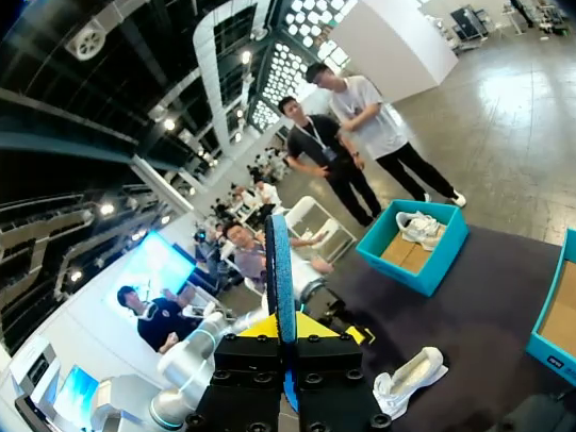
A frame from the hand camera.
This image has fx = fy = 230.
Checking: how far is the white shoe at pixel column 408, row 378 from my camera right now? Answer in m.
I'd estimate 0.45 metres.

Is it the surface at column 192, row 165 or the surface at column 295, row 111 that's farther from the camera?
It's the surface at column 192, row 165.

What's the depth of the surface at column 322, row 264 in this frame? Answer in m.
The depth is 1.76 metres.

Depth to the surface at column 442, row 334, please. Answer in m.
It's roughly 0.48 metres from the lens.

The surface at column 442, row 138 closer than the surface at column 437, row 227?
no

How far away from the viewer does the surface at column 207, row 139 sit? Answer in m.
Roughly 6.30 metres from the viewpoint.

